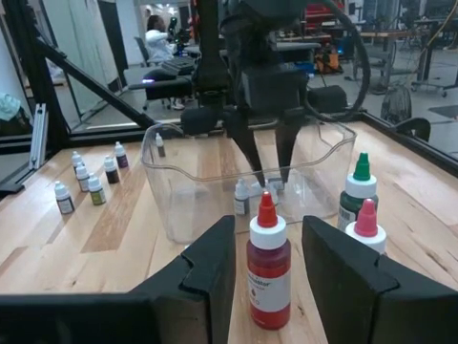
Treated as a south-up map, would the red bottle at pixel column 269, row 247 lie to the north of the green bottle at pixel column 360, row 185? -> Yes.
Which of the green bottle at pixel column 360, row 185 or the red bottle at pixel column 269, row 247 does not have the other one to its left, from the camera's view? -> The red bottle.
If you index the photo as a matrix with rows counted from the top, does the green bottle at pixel column 360, row 185 sit in a later row than the red bottle at pixel column 269, row 247? -> No.
Suppose the camera faces due south. Is the red bottle at pixel column 269, row 247 on the west or east side of the green bottle at pixel column 360, row 185? -> East.
